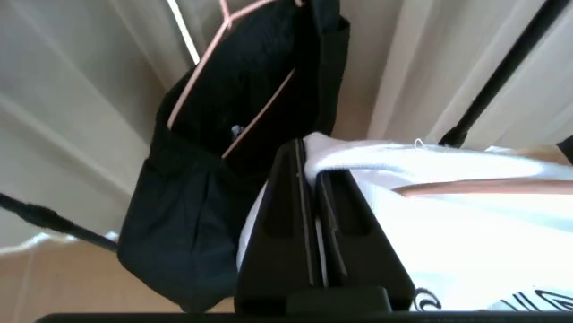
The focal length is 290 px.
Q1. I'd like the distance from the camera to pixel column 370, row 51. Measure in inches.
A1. about 24.8 in

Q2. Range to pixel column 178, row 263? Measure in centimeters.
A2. about 33.2 cm

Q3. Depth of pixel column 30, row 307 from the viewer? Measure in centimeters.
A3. about 122.4 cm

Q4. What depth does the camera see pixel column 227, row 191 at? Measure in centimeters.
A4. about 32.6 cm

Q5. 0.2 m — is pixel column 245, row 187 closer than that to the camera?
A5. no

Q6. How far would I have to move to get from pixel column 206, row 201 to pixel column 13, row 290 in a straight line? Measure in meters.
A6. about 1.548 m

